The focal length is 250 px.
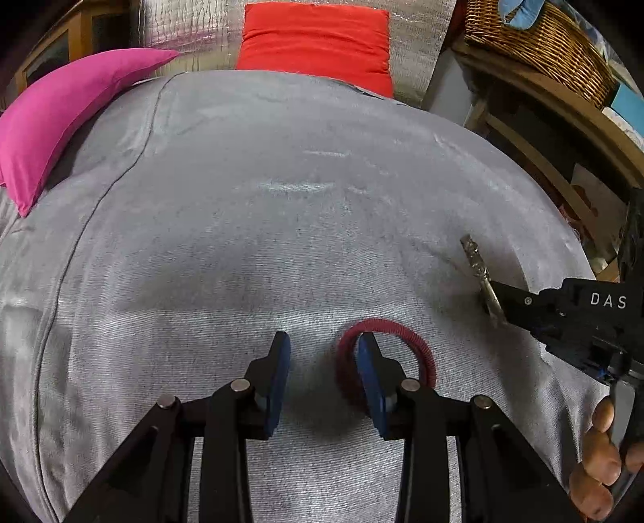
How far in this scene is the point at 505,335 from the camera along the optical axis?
13.6 cm

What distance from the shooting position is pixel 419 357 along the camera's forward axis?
12.3 cm

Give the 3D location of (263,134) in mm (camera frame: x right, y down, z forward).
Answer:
(-71, -171, 257)

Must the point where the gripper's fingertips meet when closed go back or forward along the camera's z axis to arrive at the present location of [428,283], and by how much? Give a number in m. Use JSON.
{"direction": "forward", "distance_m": 0.022}

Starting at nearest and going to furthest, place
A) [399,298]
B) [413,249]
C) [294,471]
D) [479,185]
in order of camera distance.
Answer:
[294,471]
[399,298]
[413,249]
[479,185]

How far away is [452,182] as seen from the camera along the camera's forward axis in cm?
24.0

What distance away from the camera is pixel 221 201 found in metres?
0.18

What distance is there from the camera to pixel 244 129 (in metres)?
0.27

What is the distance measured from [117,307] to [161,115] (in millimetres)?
313

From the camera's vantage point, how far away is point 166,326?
121 mm

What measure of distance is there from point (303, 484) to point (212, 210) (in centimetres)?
19.1

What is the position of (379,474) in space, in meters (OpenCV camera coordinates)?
(0.028, 0.097, 0.090)

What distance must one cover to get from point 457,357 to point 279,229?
14.2 centimetres

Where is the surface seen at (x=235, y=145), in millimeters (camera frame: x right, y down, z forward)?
(-98, -148, 239)

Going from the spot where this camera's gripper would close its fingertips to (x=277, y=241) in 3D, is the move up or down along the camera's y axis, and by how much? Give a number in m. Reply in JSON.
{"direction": "up", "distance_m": 0.058}

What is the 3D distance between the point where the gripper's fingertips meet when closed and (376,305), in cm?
3.8

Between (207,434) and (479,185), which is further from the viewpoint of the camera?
(479,185)

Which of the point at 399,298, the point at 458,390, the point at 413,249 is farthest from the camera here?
the point at 413,249

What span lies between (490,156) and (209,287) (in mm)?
477

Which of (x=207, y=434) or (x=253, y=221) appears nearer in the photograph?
(x=207, y=434)

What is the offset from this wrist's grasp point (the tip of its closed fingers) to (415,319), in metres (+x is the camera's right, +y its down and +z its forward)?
(0.055, -0.010, 0.005)

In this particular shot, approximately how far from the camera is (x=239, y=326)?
126 mm

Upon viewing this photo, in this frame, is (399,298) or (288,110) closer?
(399,298)

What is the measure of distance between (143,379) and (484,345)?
0.21m

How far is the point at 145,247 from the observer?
15.1 cm

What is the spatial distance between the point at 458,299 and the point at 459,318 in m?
0.01

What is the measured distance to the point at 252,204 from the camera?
18.1cm
